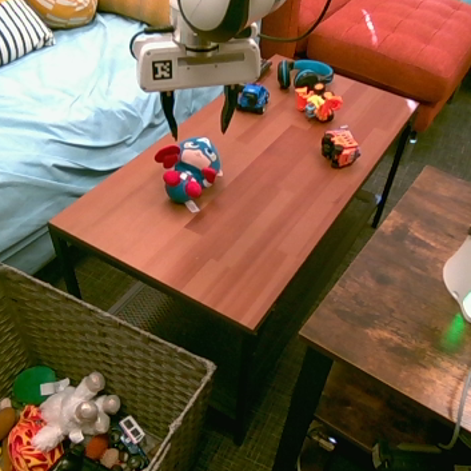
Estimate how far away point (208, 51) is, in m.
0.80
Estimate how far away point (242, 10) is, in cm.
62.9
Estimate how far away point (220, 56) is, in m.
0.83
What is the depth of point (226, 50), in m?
0.82
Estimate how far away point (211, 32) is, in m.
0.65
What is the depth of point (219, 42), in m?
0.67
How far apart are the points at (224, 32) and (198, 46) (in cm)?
14.4
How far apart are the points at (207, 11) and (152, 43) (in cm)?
18.7
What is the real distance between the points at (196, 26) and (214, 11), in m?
0.03
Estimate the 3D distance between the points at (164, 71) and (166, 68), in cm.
0.5
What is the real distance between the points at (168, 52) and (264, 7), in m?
0.18
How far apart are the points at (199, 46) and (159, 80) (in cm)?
8.7
